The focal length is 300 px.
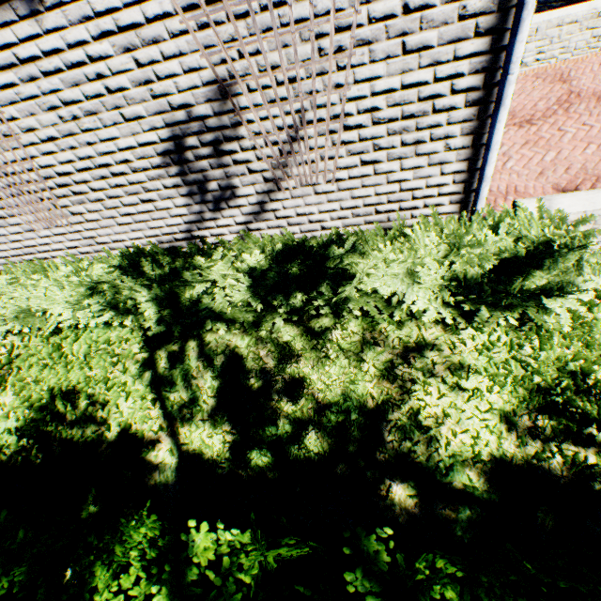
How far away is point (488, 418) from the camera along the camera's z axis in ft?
9.54

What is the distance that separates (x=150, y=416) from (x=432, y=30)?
4.42 metres

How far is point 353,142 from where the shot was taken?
286cm

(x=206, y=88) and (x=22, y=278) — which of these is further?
(x=22, y=278)

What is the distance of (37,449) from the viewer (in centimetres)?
378

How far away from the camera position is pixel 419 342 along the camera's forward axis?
3.27 meters

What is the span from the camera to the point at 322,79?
2.51 metres

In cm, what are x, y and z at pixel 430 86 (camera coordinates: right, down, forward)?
(108, -177, 249)

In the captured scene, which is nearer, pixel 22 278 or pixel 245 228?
pixel 245 228

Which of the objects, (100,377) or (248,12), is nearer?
(248,12)

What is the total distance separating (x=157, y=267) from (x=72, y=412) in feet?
7.30

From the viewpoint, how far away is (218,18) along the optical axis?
2285 mm

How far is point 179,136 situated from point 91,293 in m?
2.24

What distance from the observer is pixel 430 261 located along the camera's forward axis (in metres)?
2.85

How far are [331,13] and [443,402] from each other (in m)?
3.44

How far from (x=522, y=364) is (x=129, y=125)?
452cm

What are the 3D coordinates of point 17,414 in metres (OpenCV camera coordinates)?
(-3.89, 1.57, 4.13)

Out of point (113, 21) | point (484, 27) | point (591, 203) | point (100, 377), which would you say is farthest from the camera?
point (100, 377)

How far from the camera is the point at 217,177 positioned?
128 inches

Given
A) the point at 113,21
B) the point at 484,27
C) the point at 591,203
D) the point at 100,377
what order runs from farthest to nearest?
the point at 100,377, the point at 591,203, the point at 113,21, the point at 484,27

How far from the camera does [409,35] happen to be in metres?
2.26

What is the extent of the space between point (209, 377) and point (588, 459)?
374 centimetres

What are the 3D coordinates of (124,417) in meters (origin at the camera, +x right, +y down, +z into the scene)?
(-2.11, 1.40, 3.61)
